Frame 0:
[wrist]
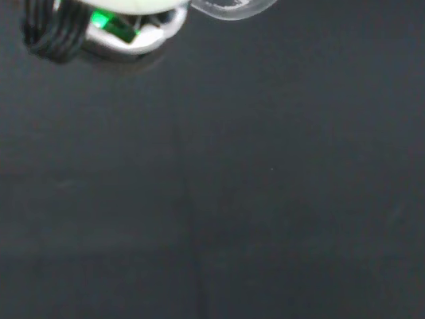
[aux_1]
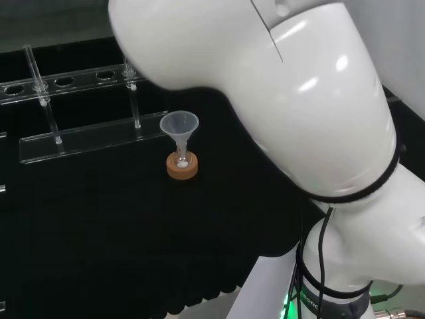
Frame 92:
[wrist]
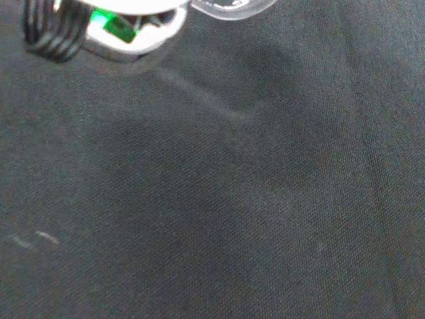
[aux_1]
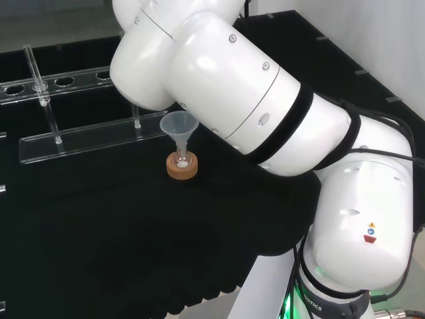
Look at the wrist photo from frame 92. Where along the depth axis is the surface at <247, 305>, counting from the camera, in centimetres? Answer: 13.0 cm
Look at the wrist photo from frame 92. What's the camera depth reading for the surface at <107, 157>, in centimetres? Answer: 13.7 cm
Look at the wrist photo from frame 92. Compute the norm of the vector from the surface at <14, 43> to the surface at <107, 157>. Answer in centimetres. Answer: 4.5 cm
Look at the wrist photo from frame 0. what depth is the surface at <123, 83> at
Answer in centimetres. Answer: 45.3 cm
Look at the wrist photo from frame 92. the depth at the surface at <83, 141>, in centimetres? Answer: 13.7 cm
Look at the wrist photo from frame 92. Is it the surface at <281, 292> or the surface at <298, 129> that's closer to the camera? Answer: the surface at <281, 292>
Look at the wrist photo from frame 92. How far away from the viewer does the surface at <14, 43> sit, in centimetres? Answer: 14.4 cm
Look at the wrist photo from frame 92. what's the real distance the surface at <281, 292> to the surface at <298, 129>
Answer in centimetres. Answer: 5.4 cm
